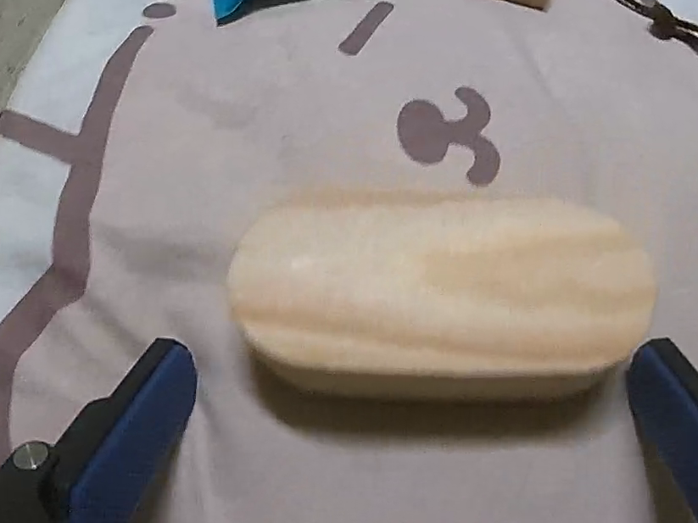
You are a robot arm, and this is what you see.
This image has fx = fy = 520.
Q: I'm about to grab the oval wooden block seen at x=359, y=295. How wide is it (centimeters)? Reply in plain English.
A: Best guess: 4 centimeters.
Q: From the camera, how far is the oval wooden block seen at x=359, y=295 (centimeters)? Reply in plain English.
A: Somewhere near 10 centimeters.
